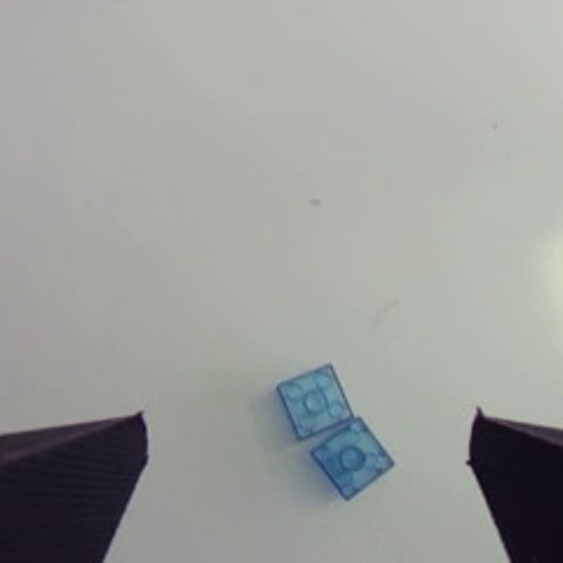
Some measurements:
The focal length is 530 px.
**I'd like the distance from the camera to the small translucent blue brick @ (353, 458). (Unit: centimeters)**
25.8

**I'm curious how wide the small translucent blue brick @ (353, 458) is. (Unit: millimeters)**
30

